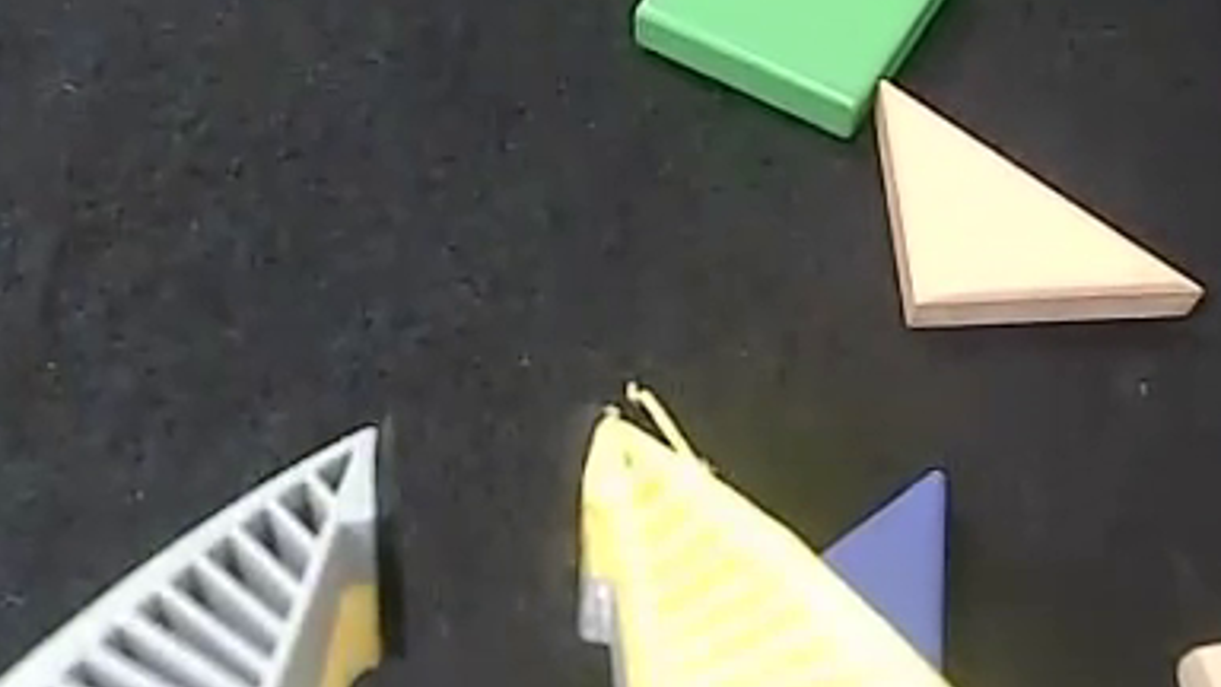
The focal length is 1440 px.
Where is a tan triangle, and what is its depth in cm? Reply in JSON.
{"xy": [996, 246], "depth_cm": 18.3}
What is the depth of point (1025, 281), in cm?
18.0
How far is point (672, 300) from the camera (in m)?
0.191
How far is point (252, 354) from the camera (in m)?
0.194
